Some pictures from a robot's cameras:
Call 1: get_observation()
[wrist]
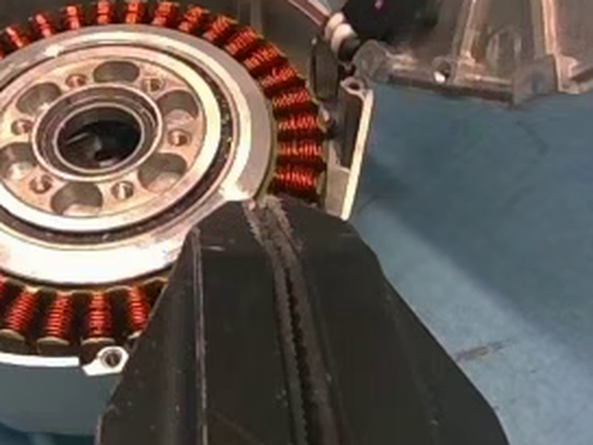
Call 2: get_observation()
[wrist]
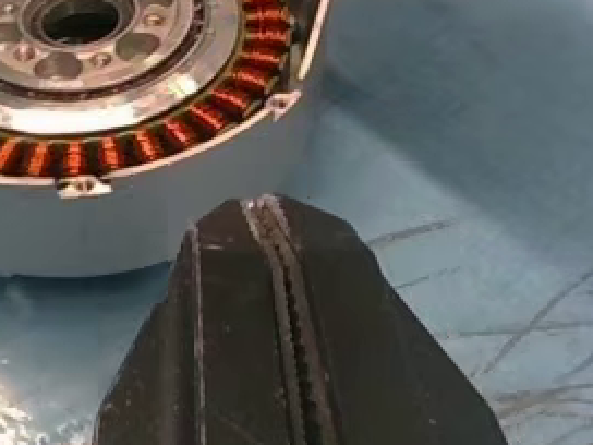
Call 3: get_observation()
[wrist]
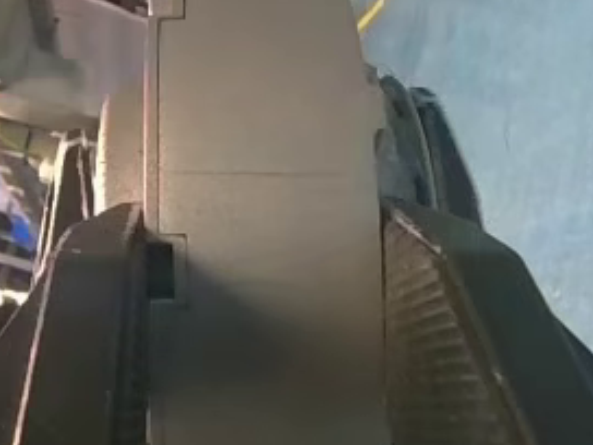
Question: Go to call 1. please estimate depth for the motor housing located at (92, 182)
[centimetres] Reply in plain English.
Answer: 14.3 centimeters from the camera.

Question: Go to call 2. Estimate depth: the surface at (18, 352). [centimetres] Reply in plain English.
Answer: Roughly 14.6 centimeters from the viewpoint.

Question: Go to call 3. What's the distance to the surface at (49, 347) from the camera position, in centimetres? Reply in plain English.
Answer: Around 7.0 centimeters.

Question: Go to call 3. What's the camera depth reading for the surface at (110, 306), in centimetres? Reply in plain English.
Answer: Maybe 7.3 centimeters.

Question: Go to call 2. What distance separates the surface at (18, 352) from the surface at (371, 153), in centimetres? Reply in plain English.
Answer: It's about 8.1 centimeters.

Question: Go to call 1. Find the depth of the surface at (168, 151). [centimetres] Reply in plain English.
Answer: 14.8 centimeters from the camera.

